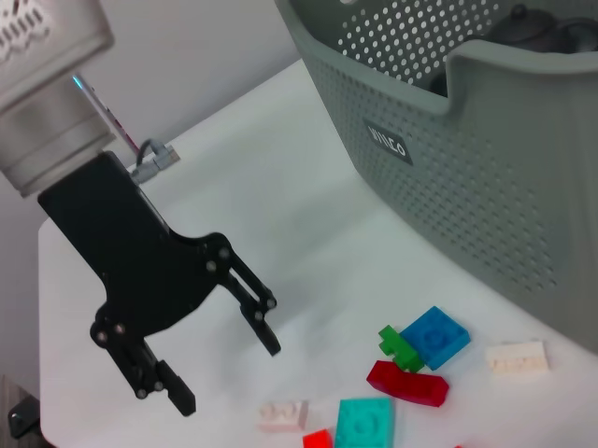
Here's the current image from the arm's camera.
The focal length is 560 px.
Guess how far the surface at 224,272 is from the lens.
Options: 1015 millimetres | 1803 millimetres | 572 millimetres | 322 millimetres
322 millimetres
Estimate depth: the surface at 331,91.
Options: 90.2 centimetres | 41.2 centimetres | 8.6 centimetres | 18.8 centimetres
41.2 centimetres
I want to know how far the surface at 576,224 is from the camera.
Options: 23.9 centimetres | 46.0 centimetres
23.9 centimetres
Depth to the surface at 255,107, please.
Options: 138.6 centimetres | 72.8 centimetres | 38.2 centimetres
72.8 centimetres
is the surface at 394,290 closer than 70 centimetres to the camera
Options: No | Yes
Yes
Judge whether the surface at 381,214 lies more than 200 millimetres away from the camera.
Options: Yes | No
Yes
